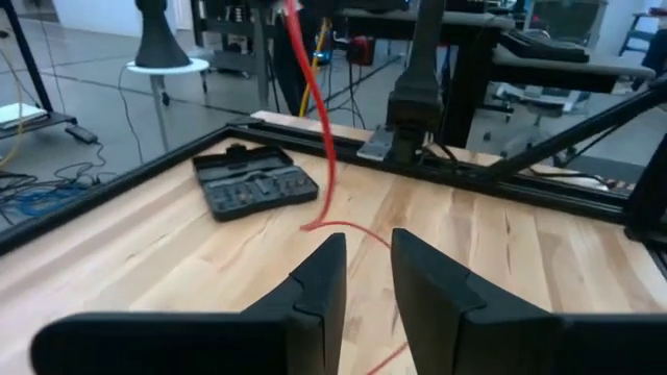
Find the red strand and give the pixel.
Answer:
(330, 152)

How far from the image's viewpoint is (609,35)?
442.0cm

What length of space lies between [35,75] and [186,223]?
2725mm

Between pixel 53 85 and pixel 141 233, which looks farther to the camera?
pixel 53 85

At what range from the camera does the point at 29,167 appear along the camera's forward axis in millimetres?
1999

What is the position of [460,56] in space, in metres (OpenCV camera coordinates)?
(0.315, -0.341, 0.856)

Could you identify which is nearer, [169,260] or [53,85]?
[169,260]

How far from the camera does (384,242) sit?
0.441 m

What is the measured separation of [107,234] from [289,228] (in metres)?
0.226

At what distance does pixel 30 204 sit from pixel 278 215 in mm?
1885

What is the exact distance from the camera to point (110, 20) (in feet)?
15.117

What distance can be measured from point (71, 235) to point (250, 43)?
11.108 ft

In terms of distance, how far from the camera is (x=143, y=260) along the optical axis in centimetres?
38.6

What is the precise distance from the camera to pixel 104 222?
44.1cm

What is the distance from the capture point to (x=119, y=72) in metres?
3.625

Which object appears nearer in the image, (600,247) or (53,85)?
(600,247)

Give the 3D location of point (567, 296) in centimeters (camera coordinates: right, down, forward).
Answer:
(26.0, 11.9, 37.6)

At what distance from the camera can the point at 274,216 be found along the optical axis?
1.559 ft
